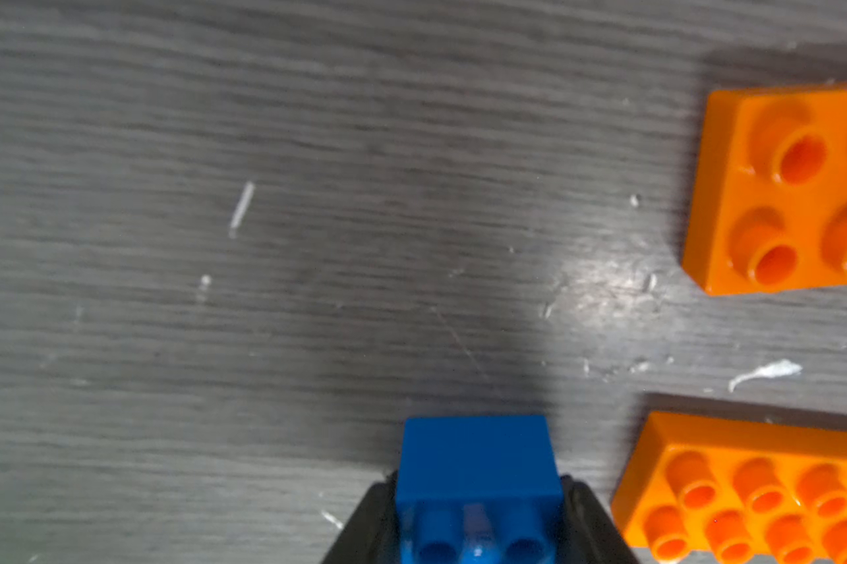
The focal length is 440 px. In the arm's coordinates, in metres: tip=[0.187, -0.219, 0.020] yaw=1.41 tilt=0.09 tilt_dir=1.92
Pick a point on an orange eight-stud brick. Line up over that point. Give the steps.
Orange eight-stud brick: pixel (764, 495)
Where the gripper would land: (467, 511)
Gap right in the picture ≈ 0.065 m
Gap up in the picture ≈ 0.000 m
Picture right, in the arm's axes = (cos(yaw), sin(yaw)) = (cos(1.41), sin(1.41)) = (0.160, 0.987)
Picture up, in the arm's axes = (-sin(yaw), cos(yaw)) = (-0.987, 0.160)
Move = gap right × picture right + gap up × picture up = 0.065 × (0.160, 0.987) + 0.000 × (-0.987, 0.160) = (0.010, 0.064) m
Target = tip + move = (0.187, -0.219) + (0.010, 0.064) = (0.197, -0.155) m
Length of the move = √(0.010² + 0.064²) = 0.065 m
Lined up to begin with (within 0.02 m)? 0.065 ≥ 0.02, so no
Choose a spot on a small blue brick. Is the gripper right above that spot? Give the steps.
Small blue brick: pixel (476, 474)
Where the gripper would land: (467, 511)
Gap right in the picture ≈ 0.001 m
Gap up in the picture ≈ 0.017 m
Picture right, in the arm's axes = (cos(yaw), sin(yaw)) = (cos(1.41), sin(1.41)) = (0.160, 0.987)
Picture up, in the arm's axes = (-sin(yaw), cos(yaw)) = (-0.987, 0.160)
Move = gap right × picture right + gap up × picture up = 0.001 × (0.160, 0.987) + 0.017 × (-0.987, 0.160) = (-0.017, 0.004) m
Target = tip + move = (0.187, -0.219) + (-0.017, 0.004) = (0.170, -0.215) m
Length of the move = √((-0.017)² + 0.004²) = 0.017 m
Lined up (within 0.02 m)? 0.017 < 0.02, so yes
